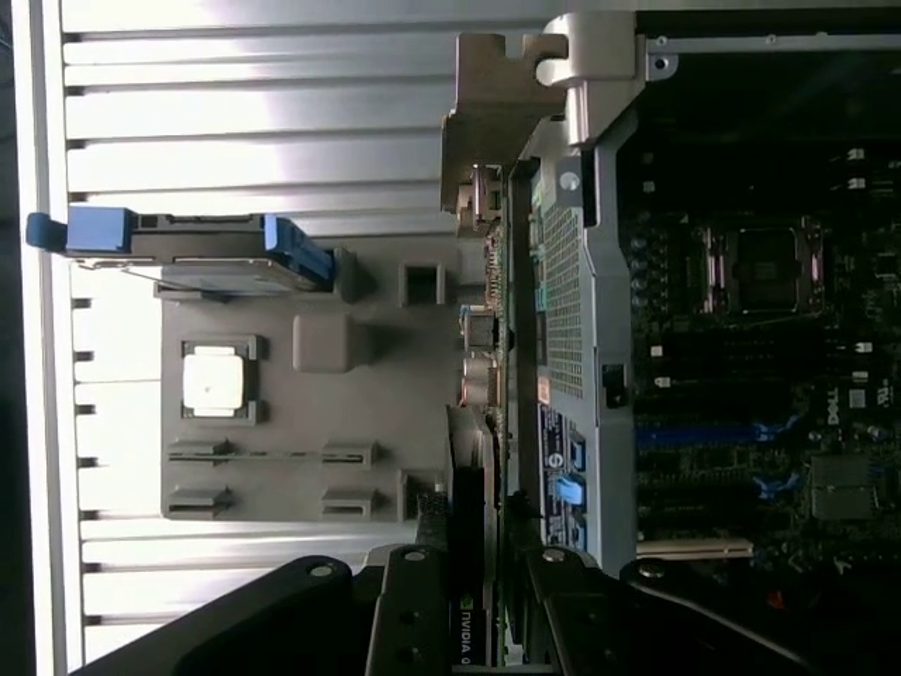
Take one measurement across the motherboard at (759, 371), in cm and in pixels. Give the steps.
Real size ≈ 30.2 cm
Opposite edges: (759, 145), (759, 566)
Size in the image = 566 - 145 = 421 px
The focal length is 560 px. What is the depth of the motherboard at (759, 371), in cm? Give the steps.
Distance from the camera = focal length × real size / size in the image = 560 × 30.2 / 421 = 40.2 cm
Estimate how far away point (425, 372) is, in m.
0.412
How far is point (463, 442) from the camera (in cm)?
14.8
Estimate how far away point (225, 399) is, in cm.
39.3
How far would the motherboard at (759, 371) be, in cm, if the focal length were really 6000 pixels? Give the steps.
Distance from the camera = focal length × real size / size in the image = 6000 × 30.2 / 421 = 430.4 cm
